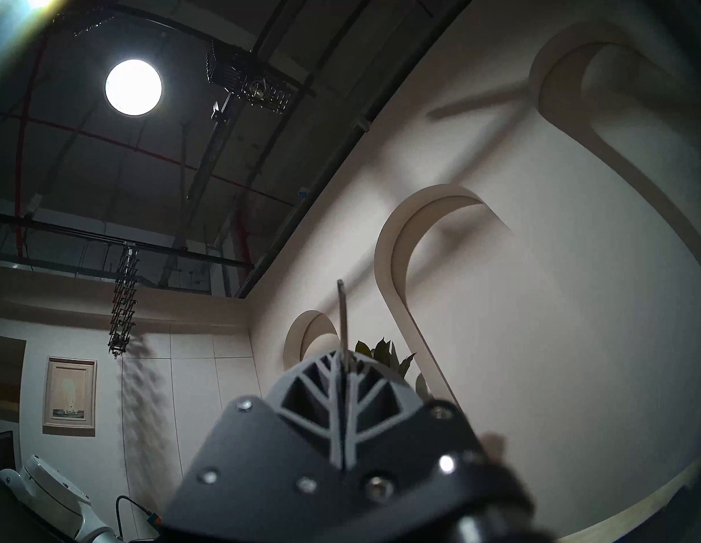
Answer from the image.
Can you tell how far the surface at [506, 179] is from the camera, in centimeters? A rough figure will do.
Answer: approx. 133 centimeters
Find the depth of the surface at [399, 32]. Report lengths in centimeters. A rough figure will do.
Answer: approx. 281 centimeters
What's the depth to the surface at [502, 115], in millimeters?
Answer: approx. 1387 millimeters
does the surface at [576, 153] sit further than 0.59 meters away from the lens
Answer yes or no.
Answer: yes
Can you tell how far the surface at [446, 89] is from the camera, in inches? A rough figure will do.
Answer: approx. 67 inches
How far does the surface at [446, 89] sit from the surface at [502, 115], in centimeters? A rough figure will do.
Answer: approx. 50 centimeters
